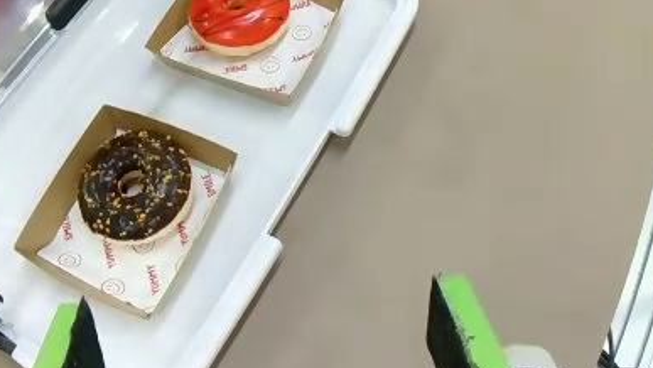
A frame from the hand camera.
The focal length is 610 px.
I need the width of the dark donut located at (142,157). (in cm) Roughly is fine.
9
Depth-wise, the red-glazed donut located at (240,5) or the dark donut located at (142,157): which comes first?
dark donut
